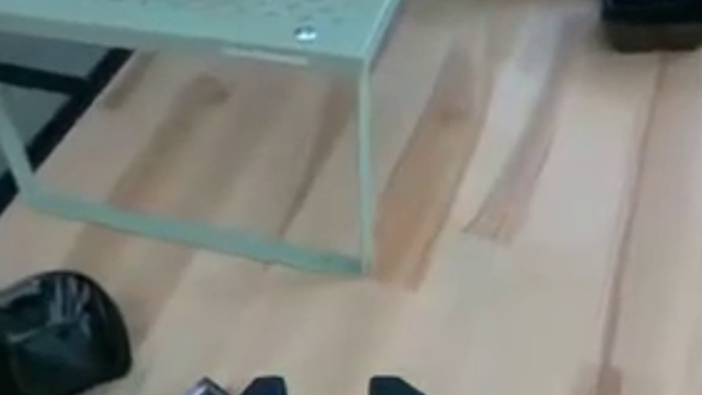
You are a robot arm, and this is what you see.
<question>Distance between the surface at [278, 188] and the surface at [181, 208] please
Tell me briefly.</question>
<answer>Around 6.3cm, point to point.</answer>
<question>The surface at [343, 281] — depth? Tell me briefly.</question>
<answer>Somewhere near 46.3cm.</answer>
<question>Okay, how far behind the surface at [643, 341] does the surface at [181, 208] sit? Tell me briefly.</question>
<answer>Looks like 8.1cm.</answer>
